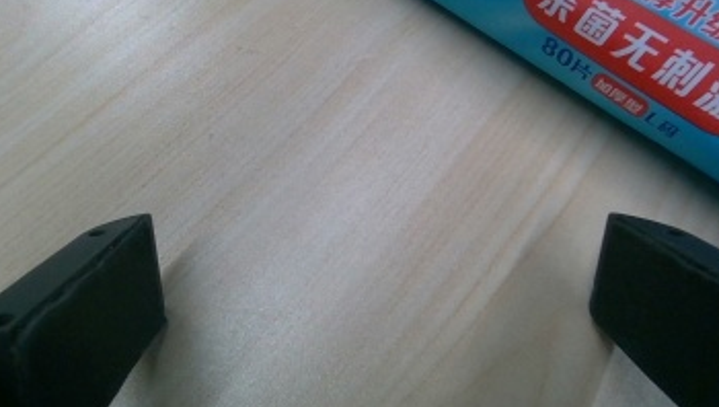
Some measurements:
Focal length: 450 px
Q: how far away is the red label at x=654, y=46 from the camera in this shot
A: around 4.1 in
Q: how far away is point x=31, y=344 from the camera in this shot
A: around 1.9 in
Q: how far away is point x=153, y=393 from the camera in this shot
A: around 3.5 in
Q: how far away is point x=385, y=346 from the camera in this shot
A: around 3.8 in
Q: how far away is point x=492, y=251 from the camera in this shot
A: around 4.2 in
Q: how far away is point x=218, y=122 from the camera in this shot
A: around 4.6 in
